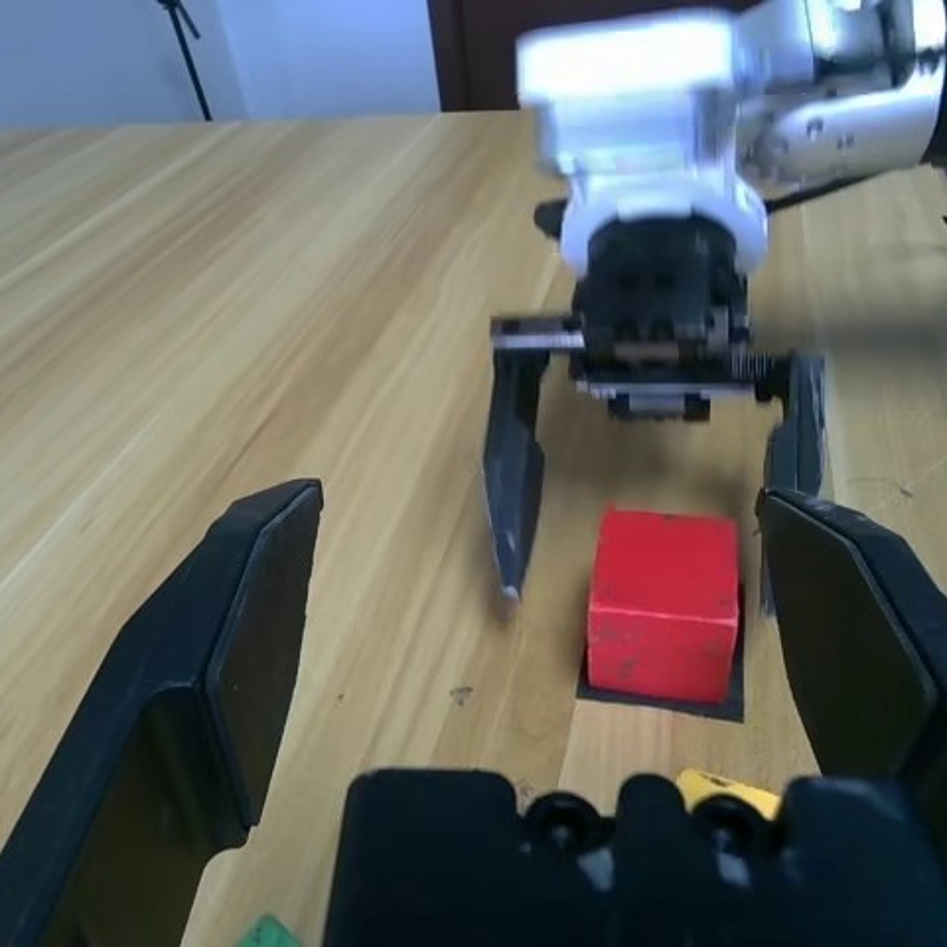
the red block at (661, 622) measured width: 0.037 meters
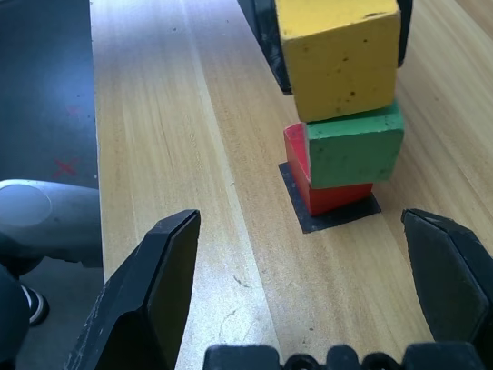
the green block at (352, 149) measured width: 0.038 meters
